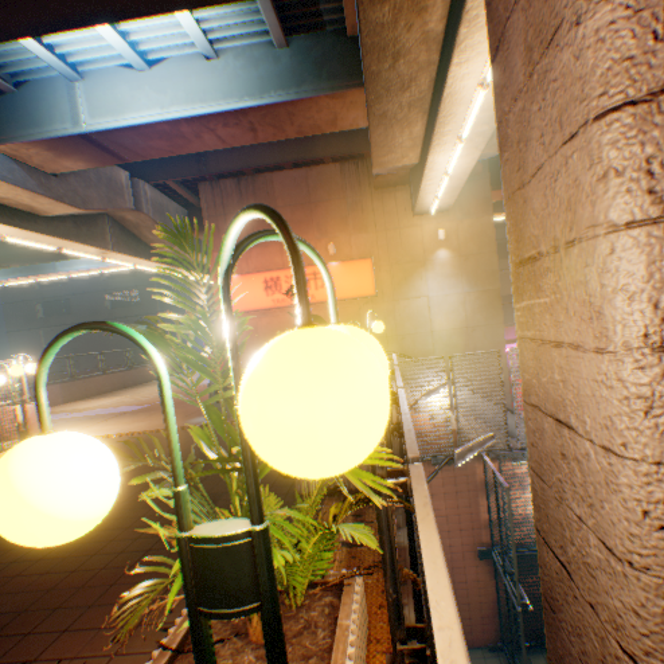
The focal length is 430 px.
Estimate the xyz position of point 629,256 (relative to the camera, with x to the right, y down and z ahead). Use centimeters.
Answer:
(98, -25, 136)

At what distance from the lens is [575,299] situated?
166 centimetres

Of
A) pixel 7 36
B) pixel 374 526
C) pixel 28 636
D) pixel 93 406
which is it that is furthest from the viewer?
pixel 93 406

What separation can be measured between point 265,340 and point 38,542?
1822cm

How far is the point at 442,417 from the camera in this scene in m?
10.2

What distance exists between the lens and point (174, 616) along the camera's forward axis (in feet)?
10.6

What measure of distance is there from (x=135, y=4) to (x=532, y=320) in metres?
8.70

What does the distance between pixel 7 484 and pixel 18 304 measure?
56.7m

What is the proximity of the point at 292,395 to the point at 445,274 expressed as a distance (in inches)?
717

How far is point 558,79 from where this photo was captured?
1.64 metres

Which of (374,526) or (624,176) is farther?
(374,526)

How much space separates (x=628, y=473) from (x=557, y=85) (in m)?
1.48

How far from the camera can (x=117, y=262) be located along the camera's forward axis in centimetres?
2059

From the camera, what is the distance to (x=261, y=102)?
36.5ft

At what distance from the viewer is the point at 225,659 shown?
7.04 ft

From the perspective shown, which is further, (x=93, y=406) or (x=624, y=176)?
(x=93, y=406)

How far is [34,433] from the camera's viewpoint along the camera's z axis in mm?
11808

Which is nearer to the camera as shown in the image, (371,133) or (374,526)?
(374,526)

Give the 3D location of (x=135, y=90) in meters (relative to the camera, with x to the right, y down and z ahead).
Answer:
(-4.87, -6.00, 11.52)

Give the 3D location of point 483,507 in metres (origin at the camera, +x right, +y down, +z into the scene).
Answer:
(3.67, 4.24, 9.91)

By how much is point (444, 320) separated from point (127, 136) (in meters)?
12.7

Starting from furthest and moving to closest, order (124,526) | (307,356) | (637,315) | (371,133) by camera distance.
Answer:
(371,133)
(124,526)
(637,315)
(307,356)

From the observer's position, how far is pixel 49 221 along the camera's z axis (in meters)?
15.5
